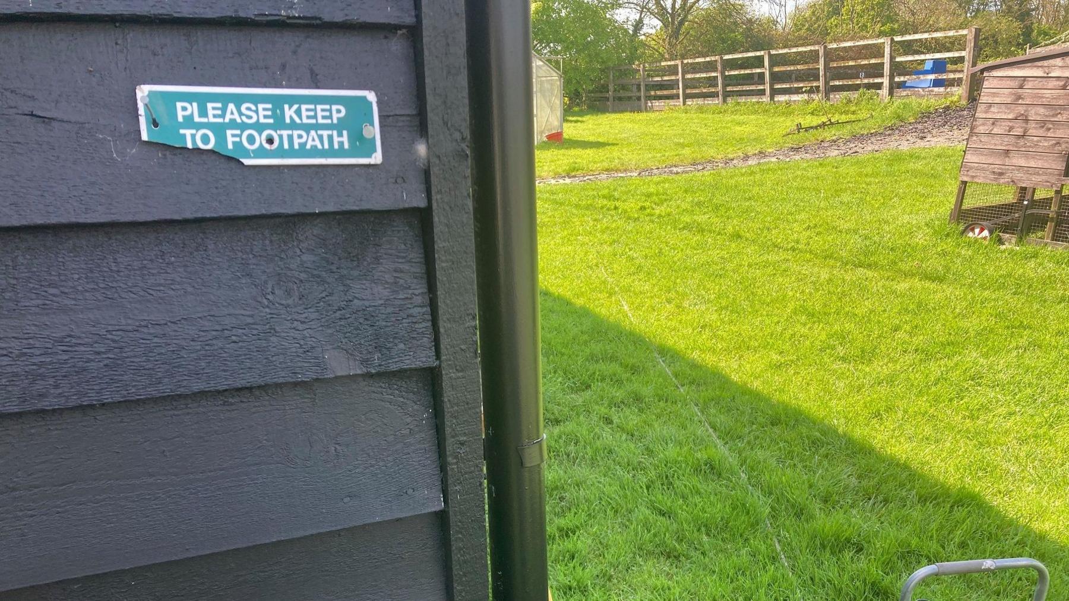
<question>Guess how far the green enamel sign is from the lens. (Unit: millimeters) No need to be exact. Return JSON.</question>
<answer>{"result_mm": 943}</answer>
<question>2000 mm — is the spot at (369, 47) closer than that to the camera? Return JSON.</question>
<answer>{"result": true}</answer>
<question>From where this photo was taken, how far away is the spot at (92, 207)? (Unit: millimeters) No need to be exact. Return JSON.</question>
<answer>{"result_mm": 936}</answer>
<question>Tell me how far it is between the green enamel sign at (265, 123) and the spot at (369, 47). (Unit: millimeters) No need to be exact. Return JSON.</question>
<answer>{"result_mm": 131}</answer>
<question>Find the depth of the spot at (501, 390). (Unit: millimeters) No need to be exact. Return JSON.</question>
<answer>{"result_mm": 997}</answer>
